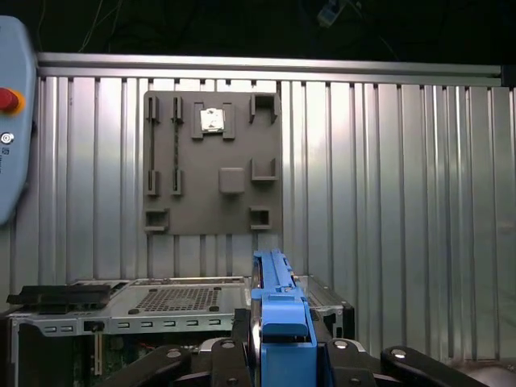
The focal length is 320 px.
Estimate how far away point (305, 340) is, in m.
0.118
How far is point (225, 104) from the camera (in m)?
0.480
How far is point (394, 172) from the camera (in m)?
0.515
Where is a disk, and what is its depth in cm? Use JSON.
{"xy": [272, 284], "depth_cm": 16.6}
